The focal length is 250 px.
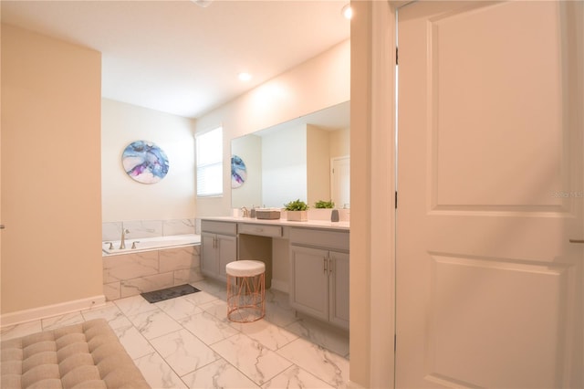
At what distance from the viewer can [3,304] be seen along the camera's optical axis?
228cm

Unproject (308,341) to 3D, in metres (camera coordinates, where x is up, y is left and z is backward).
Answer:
(-1.16, -0.13, -2.02)

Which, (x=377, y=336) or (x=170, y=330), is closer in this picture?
(x=377, y=336)

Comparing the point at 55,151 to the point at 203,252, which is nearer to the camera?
the point at 55,151

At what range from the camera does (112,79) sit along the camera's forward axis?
332 centimetres

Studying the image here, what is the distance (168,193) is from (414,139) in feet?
13.9

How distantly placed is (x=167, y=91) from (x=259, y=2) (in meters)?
2.22

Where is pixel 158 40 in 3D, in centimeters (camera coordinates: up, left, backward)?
(154, 134, -255)

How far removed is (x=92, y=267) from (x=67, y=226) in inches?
19.4

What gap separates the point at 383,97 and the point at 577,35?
28.2 inches

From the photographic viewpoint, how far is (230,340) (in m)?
2.02

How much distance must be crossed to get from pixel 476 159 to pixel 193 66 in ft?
10.0

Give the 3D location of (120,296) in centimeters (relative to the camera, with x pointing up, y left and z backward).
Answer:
(-118, 198, -295)

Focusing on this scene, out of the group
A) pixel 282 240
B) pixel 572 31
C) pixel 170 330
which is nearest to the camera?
pixel 572 31

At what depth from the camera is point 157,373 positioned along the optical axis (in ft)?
5.33

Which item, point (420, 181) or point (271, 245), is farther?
point (271, 245)

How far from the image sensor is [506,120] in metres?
1.09

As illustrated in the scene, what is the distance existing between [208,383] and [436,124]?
6.33ft

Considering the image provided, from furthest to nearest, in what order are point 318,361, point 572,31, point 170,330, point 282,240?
point 282,240, point 170,330, point 318,361, point 572,31

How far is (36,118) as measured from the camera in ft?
8.05

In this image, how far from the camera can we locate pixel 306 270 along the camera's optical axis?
2.22 metres

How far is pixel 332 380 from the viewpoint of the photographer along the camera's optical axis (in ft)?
5.11

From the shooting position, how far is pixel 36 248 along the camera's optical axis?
244cm
